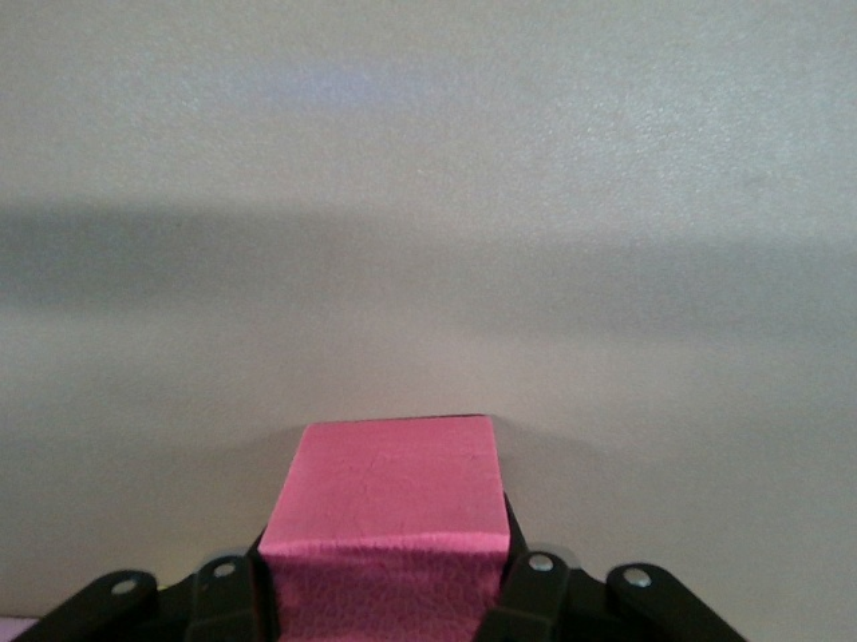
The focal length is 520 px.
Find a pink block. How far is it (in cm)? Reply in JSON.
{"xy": [384, 545], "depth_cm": 11.1}
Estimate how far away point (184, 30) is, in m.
0.139
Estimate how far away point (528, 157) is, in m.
0.150
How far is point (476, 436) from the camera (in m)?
0.153
